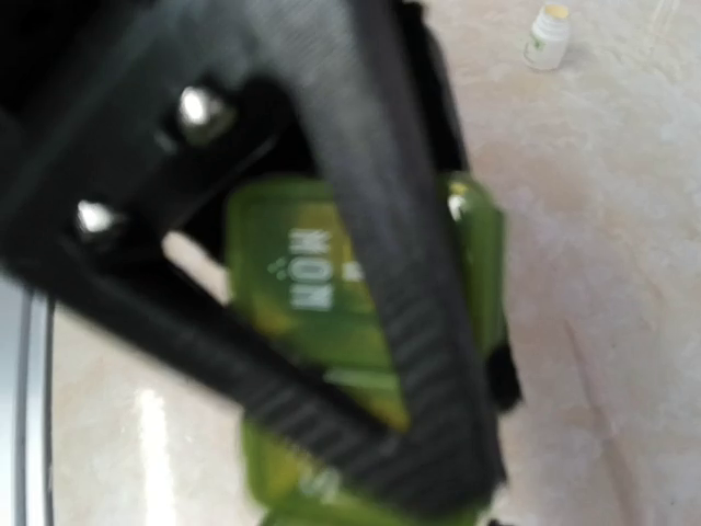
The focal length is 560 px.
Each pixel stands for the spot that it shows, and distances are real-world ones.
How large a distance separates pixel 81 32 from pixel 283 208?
36 mm

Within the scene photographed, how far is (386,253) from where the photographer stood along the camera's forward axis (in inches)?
2.54

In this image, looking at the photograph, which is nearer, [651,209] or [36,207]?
[36,207]

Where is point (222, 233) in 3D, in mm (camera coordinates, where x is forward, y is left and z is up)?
(101, 22, 5)

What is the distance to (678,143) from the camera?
371mm

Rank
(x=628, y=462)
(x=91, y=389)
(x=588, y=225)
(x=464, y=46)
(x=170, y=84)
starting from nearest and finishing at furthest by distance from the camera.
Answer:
1. (x=170, y=84)
2. (x=628, y=462)
3. (x=91, y=389)
4. (x=588, y=225)
5. (x=464, y=46)

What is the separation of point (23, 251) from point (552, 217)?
323 mm

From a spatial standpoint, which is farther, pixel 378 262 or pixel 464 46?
pixel 464 46

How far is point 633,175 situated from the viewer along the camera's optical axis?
0.356 meters

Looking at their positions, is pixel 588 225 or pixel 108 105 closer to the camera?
pixel 108 105

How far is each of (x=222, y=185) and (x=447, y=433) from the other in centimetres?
4.7

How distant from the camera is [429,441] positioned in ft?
0.234

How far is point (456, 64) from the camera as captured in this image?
0.424 m

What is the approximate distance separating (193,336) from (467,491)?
0.142 feet

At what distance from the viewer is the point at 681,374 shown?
11.06 inches

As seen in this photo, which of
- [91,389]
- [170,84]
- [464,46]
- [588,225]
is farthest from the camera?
[464,46]

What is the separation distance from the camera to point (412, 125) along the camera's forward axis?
0.207 ft

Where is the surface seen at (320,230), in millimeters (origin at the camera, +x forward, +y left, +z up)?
(79, 4, 5)

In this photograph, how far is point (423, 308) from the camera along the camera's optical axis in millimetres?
66

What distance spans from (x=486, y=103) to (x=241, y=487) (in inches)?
12.12

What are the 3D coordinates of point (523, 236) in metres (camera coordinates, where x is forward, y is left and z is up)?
(0.335, -0.109, 0.017)

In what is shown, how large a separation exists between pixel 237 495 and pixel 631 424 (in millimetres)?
207

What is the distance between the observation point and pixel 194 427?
282mm
